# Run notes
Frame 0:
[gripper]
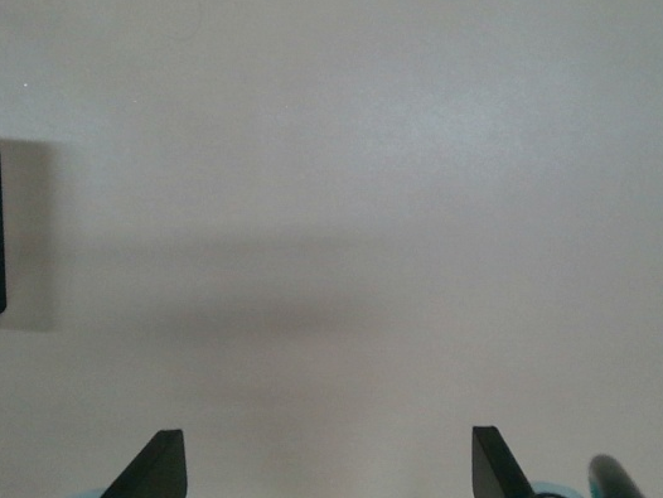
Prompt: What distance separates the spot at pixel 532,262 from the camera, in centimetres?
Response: 61.5 cm

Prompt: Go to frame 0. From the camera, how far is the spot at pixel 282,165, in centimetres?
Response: 62.3 cm

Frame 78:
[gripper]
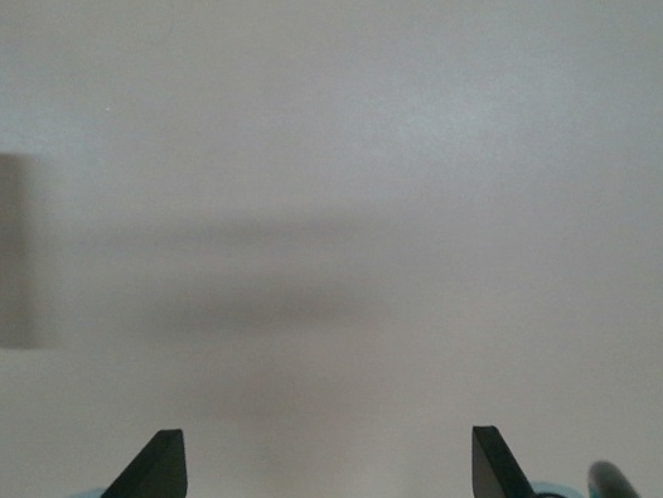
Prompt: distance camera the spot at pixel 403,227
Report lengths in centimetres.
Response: 59.4 cm

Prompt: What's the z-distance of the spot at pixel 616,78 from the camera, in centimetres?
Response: 54.2 cm

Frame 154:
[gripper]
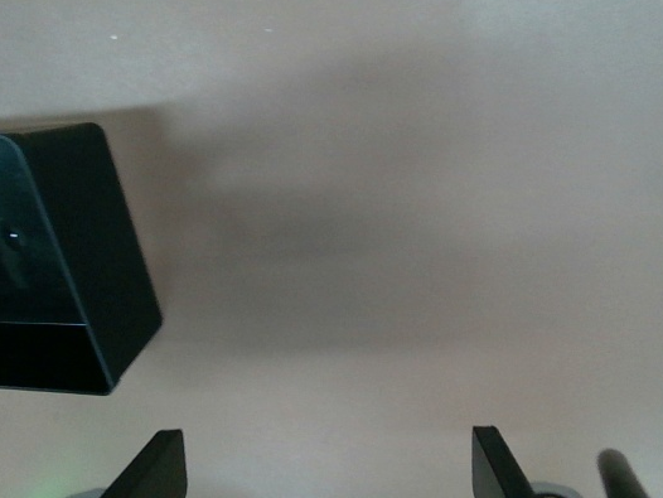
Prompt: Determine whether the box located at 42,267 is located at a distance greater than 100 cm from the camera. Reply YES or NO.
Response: NO

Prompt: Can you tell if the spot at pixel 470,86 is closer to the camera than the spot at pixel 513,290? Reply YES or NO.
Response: YES

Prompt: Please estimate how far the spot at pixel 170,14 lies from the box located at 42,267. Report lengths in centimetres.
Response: 28.8 cm

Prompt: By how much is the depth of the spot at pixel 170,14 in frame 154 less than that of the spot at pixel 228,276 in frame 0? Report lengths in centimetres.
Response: 25.0 cm

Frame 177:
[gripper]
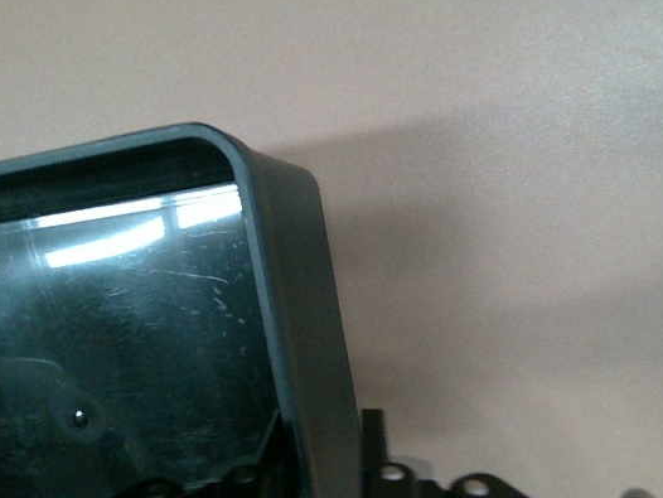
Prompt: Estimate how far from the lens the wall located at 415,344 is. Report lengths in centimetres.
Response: 22.1 cm

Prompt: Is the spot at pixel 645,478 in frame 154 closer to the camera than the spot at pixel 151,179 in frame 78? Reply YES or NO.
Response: YES

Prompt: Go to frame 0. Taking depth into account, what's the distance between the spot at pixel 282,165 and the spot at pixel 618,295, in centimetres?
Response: 46.6 cm

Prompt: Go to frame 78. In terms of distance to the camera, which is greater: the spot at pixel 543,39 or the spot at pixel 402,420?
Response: The spot at pixel 402,420

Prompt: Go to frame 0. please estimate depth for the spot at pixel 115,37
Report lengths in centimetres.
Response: 61.6 cm

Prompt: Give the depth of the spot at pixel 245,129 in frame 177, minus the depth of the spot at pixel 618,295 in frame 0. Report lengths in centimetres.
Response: -39.0 cm

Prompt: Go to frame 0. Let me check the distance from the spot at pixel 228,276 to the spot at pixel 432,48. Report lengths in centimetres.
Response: 38.5 cm

